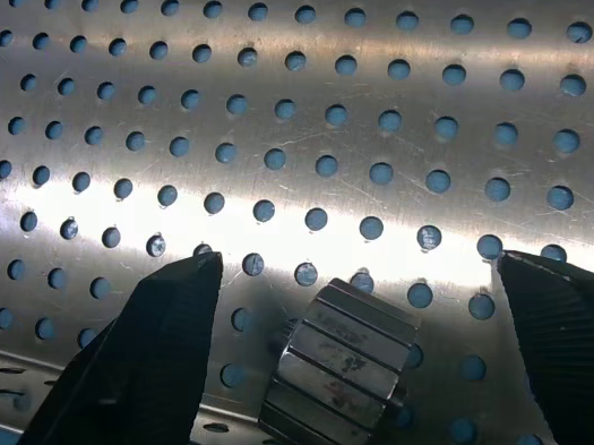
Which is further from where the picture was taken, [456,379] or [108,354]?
[456,379]

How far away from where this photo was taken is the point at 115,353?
66mm

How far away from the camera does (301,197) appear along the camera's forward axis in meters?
0.134

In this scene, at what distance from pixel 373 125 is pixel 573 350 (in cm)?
8.1

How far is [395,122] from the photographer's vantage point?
0.133 m

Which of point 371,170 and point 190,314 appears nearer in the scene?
point 190,314

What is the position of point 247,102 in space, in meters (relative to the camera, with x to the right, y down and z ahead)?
(-0.016, -0.038, 0.143)

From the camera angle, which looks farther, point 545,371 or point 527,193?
point 527,193

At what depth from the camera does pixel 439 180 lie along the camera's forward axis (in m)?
0.127

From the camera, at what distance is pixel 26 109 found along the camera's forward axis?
15.9 centimetres

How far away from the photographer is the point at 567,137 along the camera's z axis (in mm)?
123

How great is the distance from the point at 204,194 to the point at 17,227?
65 millimetres

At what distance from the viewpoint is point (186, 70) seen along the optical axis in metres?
0.150

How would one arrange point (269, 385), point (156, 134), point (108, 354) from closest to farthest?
point (108, 354)
point (269, 385)
point (156, 134)

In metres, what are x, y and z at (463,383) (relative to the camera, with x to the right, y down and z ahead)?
(0.043, 0.042, 0.115)

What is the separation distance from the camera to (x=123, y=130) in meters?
0.149

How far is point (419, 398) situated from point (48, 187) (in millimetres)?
132

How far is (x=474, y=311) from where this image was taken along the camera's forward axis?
0.118 m

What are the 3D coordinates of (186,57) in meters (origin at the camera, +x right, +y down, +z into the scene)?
(-0.037, -0.056, 0.151)

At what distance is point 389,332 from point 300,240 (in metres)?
0.040

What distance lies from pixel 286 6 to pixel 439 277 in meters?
0.100

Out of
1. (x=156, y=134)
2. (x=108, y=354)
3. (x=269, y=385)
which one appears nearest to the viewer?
(x=108, y=354)

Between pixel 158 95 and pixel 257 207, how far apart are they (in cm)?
5.2
